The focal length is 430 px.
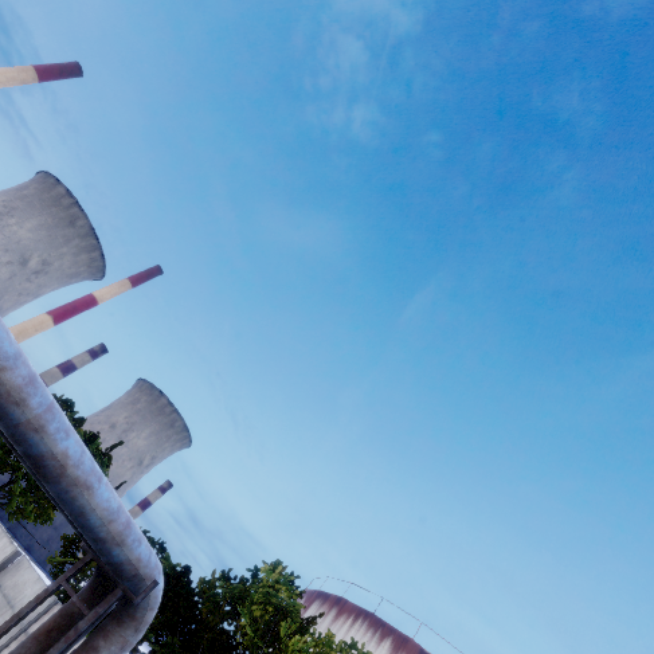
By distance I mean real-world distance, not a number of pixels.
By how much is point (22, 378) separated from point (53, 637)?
4339 millimetres

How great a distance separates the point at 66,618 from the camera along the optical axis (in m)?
6.10

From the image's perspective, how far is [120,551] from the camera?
555cm

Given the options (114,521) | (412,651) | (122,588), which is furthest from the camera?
(412,651)

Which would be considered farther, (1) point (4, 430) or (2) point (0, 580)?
(2) point (0, 580)

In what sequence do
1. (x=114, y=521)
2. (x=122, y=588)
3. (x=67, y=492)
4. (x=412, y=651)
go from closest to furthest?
1. (x=67, y=492)
2. (x=114, y=521)
3. (x=122, y=588)
4. (x=412, y=651)

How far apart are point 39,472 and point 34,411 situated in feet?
2.65

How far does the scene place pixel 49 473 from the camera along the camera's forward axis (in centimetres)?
482

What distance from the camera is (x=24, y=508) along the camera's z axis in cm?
2022

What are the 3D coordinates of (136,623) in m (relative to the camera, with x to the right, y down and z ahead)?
(-2.78, 4.35, 5.90)

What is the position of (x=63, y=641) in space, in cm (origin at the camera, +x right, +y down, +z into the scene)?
(-345, 414, 528)

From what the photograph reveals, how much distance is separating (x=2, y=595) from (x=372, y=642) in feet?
223

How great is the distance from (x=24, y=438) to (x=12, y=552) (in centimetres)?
1271

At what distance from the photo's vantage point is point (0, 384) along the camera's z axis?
4.32 metres

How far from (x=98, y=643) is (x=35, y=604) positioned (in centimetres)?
109

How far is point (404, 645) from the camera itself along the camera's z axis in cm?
6217

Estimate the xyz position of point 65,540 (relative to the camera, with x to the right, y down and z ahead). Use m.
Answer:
(-11.83, 9.75, 18.62)

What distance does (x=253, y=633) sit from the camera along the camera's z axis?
36.3 ft

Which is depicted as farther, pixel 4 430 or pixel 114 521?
pixel 114 521

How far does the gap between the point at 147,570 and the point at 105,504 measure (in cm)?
138

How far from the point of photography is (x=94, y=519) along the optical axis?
5.23 metres

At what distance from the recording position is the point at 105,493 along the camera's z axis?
5320 mm

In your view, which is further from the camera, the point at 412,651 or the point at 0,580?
the point at 412,651
